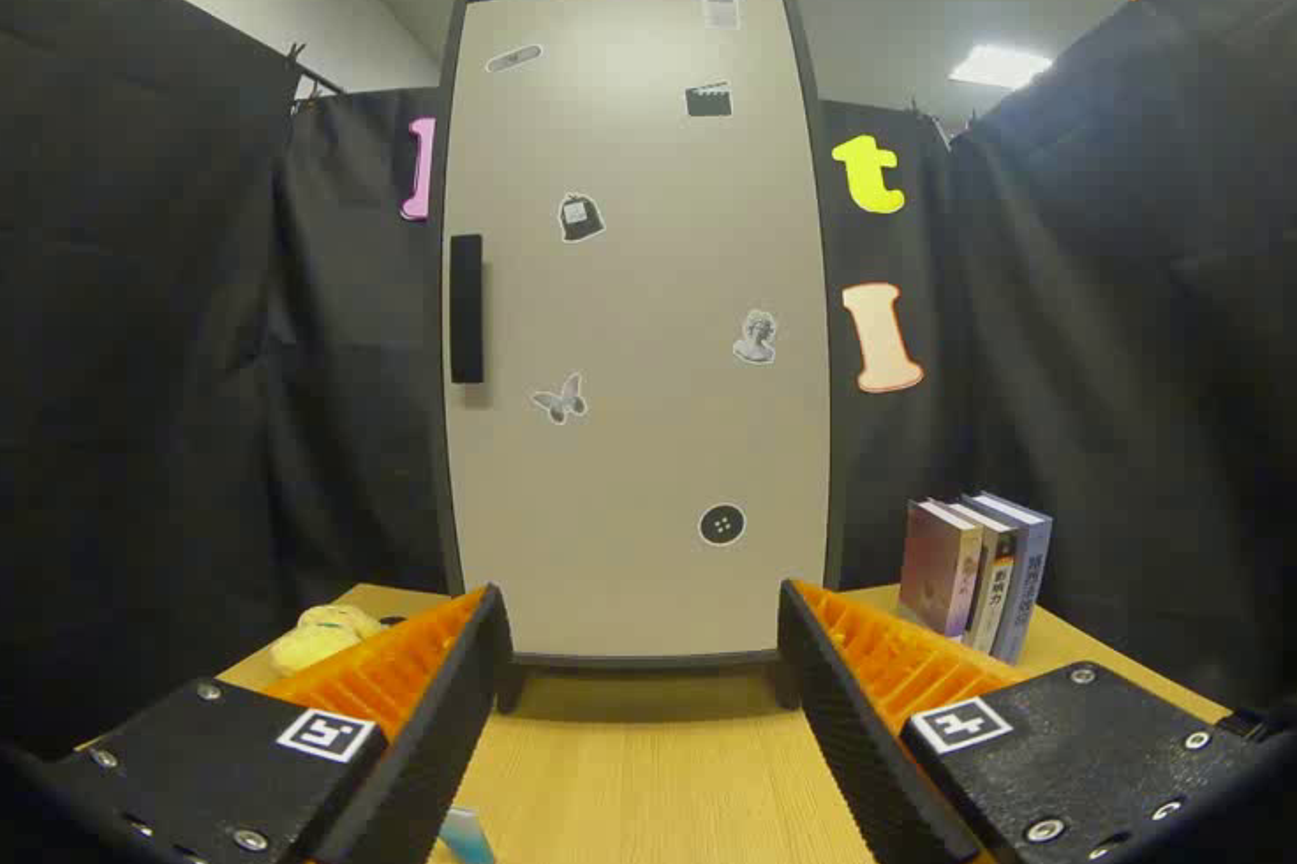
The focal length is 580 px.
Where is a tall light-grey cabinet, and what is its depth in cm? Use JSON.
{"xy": [637, 328], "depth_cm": 49.6}
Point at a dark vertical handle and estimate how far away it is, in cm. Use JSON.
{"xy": [467, 309], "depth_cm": 47.5}
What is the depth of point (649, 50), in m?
0.50
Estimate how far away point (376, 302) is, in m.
1.14
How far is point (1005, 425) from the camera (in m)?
1.08
